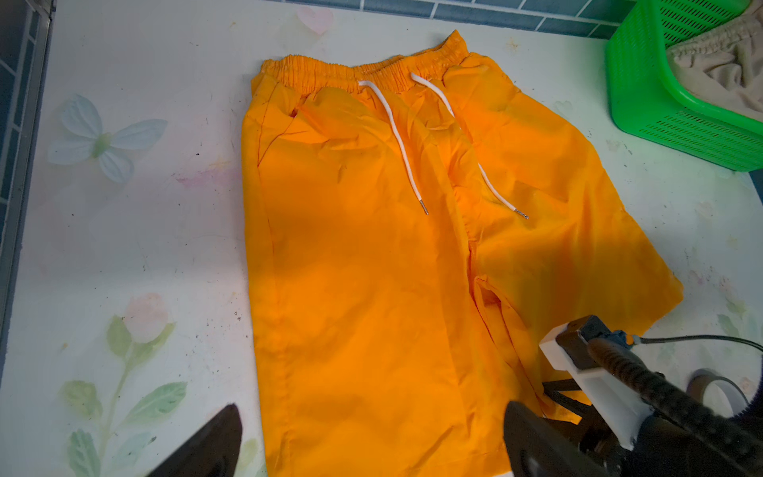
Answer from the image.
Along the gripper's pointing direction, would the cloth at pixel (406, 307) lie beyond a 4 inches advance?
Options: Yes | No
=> Yes
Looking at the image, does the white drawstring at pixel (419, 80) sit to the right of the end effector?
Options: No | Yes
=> Yes
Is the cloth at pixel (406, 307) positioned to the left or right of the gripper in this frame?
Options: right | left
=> right
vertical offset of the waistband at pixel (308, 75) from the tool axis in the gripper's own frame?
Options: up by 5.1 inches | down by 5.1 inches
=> up by 5.1 inches
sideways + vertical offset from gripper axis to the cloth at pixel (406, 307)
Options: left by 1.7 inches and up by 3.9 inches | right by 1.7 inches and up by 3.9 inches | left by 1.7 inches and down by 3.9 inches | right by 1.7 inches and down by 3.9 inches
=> right by 1.7 inches and down by 3.9 inches
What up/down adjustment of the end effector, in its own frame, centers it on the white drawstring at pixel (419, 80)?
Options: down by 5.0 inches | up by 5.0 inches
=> up by 5.0 inches
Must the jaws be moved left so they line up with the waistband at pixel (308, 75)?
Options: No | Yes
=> Yes
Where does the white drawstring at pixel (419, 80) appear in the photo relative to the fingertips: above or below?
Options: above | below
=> above
